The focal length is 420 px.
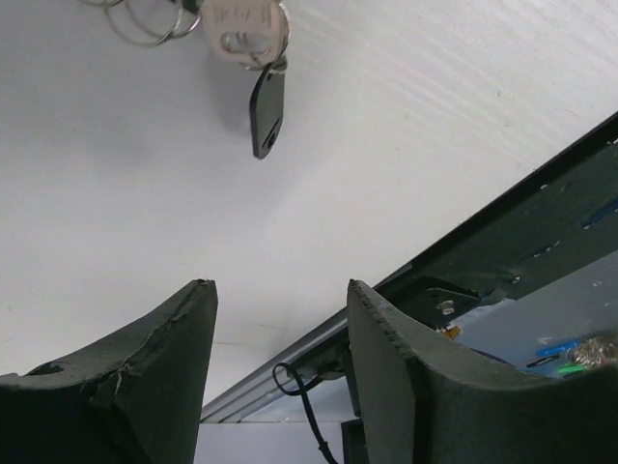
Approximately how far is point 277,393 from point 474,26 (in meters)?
0.463

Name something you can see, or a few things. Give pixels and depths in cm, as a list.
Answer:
- black rail [546, 222]: 27.5 cm
- black-headed key [266, 106]: 14.6 cm

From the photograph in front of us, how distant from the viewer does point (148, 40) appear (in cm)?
13.1

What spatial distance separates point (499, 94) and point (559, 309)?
0.338m

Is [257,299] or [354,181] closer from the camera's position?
[354,181]

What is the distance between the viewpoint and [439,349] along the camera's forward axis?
0.280 ft

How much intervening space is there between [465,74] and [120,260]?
0.642ft

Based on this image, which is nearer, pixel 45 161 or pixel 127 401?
pixel 127 401

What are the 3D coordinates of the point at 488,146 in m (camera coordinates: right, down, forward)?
(0.085, -0.041, 0.205)

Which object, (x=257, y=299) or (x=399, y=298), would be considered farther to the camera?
(x=399, y=298)

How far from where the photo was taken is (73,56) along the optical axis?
0.131 m

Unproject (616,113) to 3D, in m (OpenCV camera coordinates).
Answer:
(0.142, -0.055, 0.201)

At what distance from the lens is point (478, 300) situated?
35.8 centimetres

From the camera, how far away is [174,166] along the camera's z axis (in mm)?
180

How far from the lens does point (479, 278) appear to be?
33.0cm

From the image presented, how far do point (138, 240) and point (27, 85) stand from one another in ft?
0.322

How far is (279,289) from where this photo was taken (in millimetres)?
293

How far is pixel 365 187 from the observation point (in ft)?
0.702
